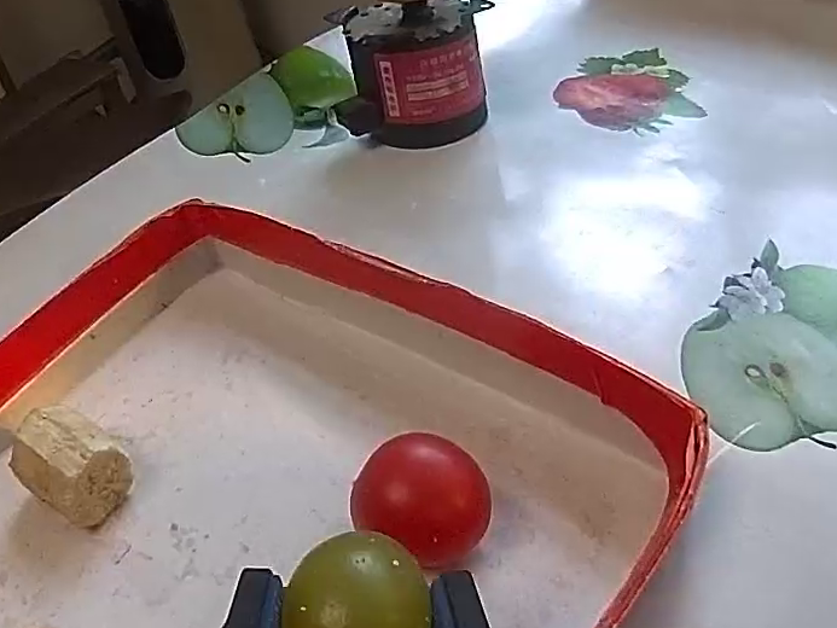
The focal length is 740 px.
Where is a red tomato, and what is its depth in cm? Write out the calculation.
Position in the image: (422, 493)
Edge pixels: (366, 462), (485, 532)
Apparent size = √((485 - 366)² + (532 - 462)²) = 138 px
True size ≈ 3.2 cm
Depth = focal length · true size / apparent size = 740 · 3.2 / 138 = 17.2 cm
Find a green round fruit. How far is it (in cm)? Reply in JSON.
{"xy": [354, 595], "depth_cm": 11.2}
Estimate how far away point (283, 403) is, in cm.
22.7
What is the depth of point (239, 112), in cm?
33.7
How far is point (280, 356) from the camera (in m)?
0.241
